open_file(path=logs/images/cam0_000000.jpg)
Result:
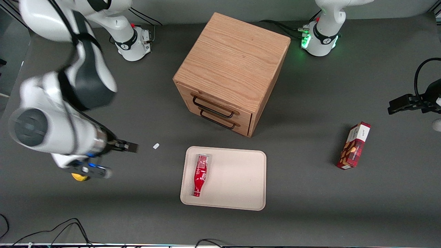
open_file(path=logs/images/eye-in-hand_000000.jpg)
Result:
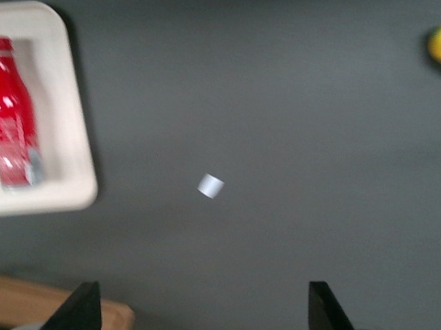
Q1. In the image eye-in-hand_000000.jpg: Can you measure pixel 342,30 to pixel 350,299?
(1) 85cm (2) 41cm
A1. (2) 41cm

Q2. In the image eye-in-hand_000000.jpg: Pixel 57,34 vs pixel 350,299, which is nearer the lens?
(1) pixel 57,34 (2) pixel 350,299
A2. (1) pixel 57,34

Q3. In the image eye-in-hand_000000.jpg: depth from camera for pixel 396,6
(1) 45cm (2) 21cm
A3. (1) 45cm

